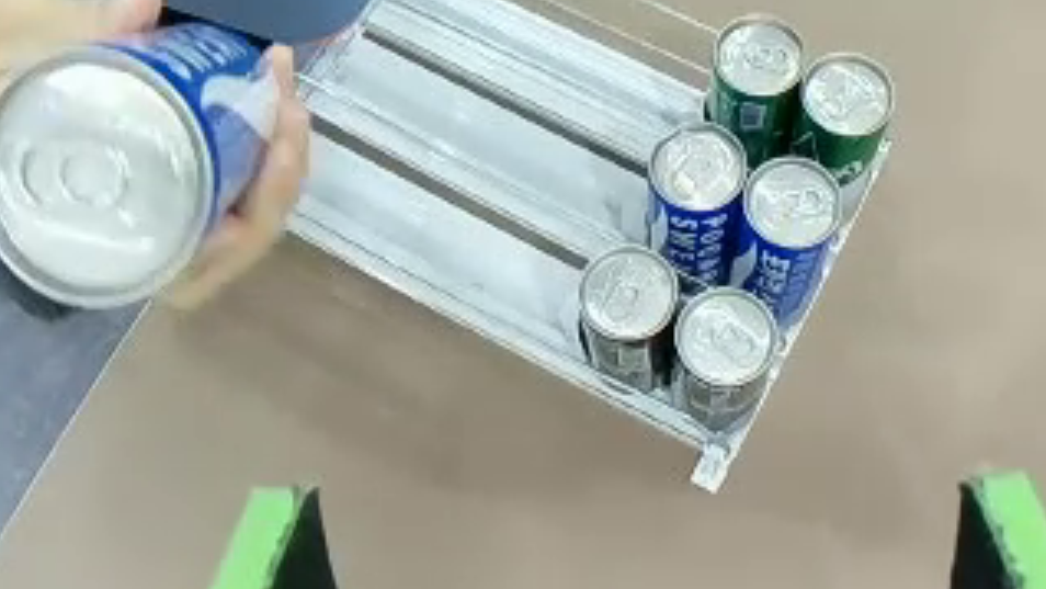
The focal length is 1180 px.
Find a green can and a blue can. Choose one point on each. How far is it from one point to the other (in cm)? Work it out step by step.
Green can: pixel (754, 51), depth ≈ 64.7 cm
Blue can: pixel (695, 166), depth ≈ 61.4 cm
Offset in the image plane ≈ 7.1 cm
Depth offset = 64.7 - 61.4 = 3.3 cm
Total distance = sqrt(offset in the image plane^2 + depth offset^2) = sqrt(7.1^2 + 3.3^2) = 7.8 cm
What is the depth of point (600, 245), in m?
0.737
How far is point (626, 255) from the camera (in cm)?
61.0
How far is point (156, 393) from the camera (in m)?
0.695
